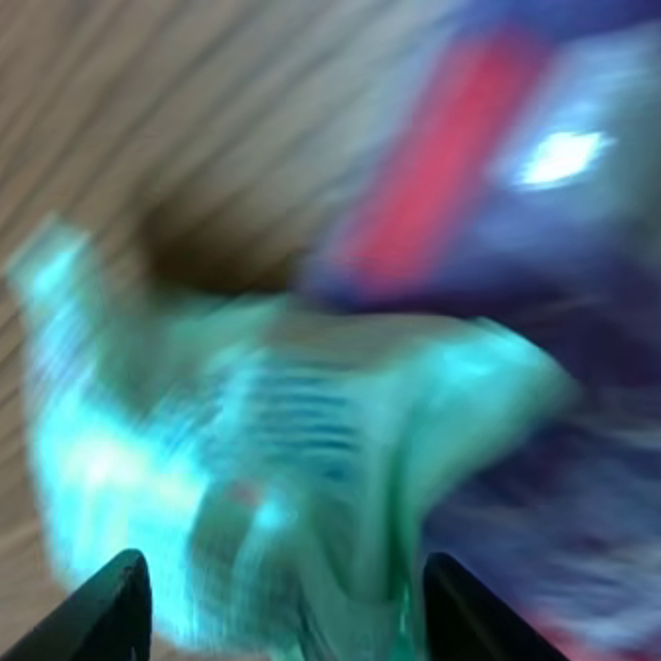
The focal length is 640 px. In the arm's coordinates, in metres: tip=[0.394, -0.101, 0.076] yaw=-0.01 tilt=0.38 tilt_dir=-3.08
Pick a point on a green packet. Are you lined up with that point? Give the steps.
Green packet: at (257, 433)
Going straight down, the gripper lands at: (370, 417)
Error right in the image ≈ -0.024 m
Error up in the image ≈ -0.007 m
Image right, in the arm's axes = (cos(yaw), sin(yaw)) = (cos(-0.01), sin(-0.01)) = (1.000, -0.010)
Image up, in the arm's axes = (-sin(yaw), cos(yaw)) = (0.010, 1.000)
Move = error right × image right + error up × image up = -0.024 × (1.000, -0.010) + (-0.007) × (0.010, 1.000) = (-0.024, -0.007) m
Target = tip + move = (0.394, -0.101) + (-0.024, -0.007) = (0.370, -0.108) m
Length of the move = √((-0.024)² + (-0.007)²) = 0.025 m
Lined up (within 0.02 m)? 0.025 ≥ 0.02, so no
